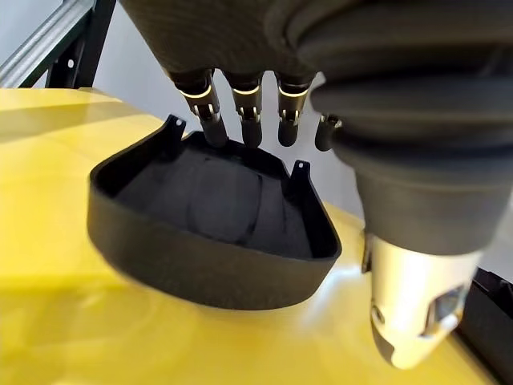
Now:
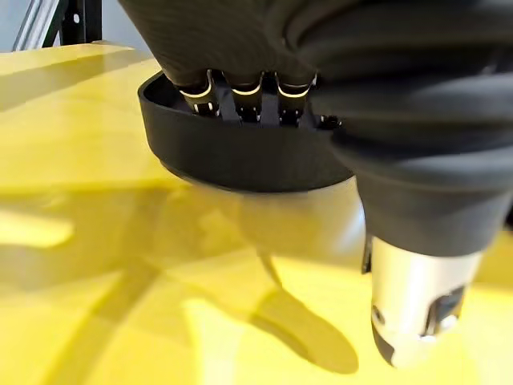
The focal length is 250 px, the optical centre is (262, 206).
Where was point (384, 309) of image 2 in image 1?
on the gripper
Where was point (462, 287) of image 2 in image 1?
on the gripper
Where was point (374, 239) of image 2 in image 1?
on the gripper
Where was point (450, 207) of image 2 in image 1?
on the gripper
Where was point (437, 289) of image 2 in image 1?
on the gripper
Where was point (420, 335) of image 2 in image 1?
on the gripper
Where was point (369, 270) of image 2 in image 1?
on the gripper
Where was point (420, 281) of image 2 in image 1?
on the gripper
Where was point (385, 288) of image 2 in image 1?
on the gripper
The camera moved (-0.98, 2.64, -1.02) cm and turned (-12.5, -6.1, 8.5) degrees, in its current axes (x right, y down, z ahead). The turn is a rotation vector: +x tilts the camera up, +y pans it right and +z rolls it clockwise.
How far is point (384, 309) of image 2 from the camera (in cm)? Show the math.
Same point in image 1: it moves with the camera, so can't triangulate
Depth: about 7.2 cm
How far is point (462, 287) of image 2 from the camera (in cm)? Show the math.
Same point in image 1: it moves with the camera, so can't triangulate
Depth: about 6.4 cm
